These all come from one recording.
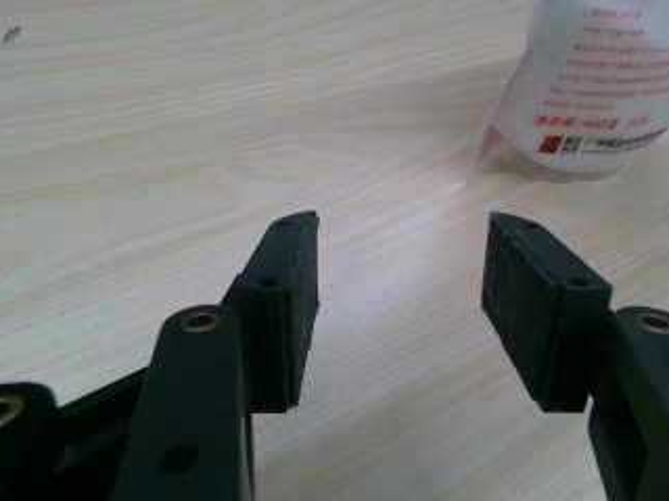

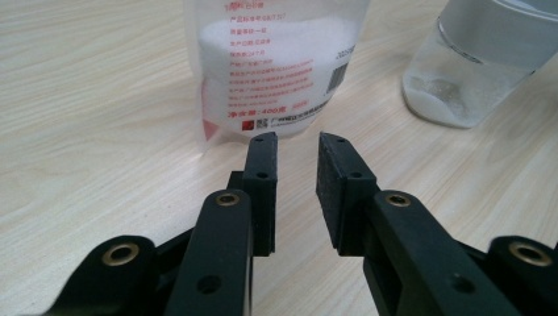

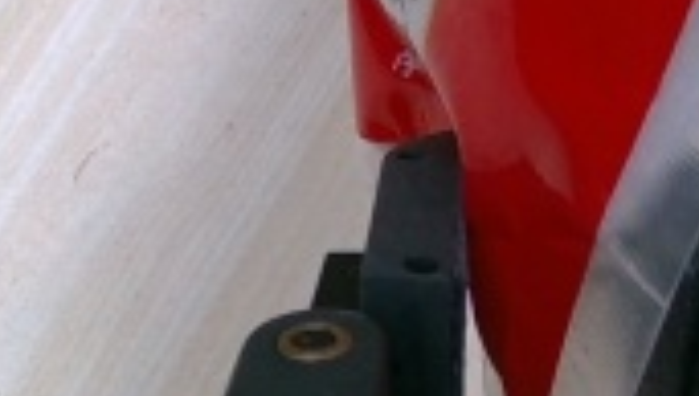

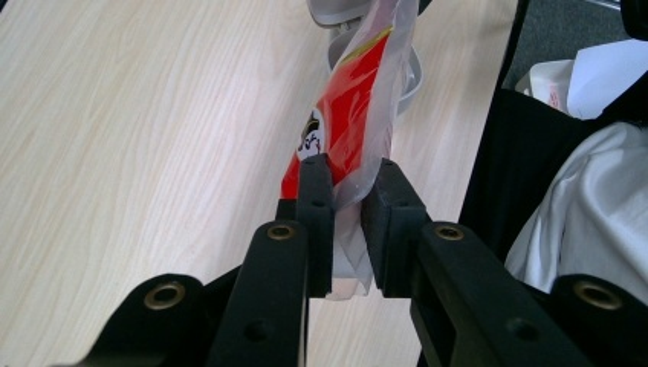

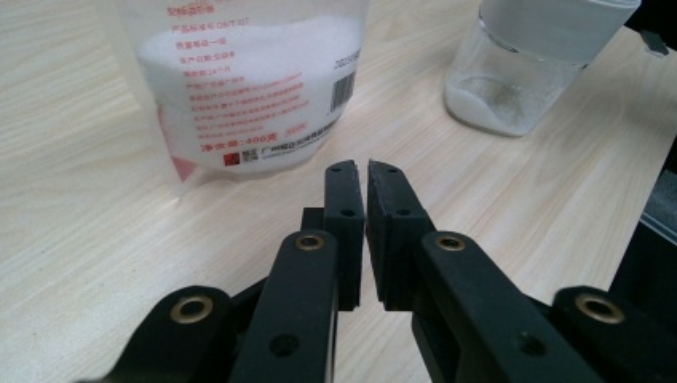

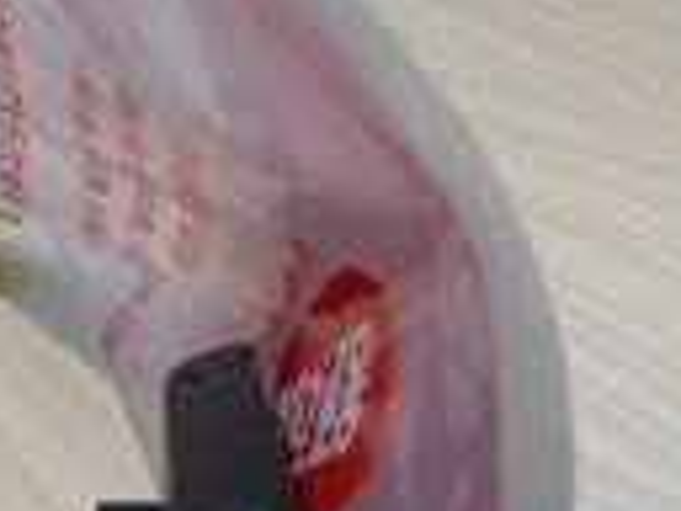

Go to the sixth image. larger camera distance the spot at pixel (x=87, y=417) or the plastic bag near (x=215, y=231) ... the spot at pixel (x=87, y=417)
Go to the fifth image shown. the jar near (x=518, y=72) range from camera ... 23 centimeters
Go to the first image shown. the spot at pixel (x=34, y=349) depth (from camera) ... 15 centimeters
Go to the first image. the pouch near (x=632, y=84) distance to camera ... 16 centimeters
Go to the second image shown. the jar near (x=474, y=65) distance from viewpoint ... 22 centimeters
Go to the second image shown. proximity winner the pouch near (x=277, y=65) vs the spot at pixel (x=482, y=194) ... the pouch near (x=277, y=65)
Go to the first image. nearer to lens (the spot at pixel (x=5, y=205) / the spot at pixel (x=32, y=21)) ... the spot at pixel (x=5, y=205)
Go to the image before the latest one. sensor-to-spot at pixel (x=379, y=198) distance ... 9 centimeters
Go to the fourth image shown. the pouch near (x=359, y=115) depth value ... 11 centimeters
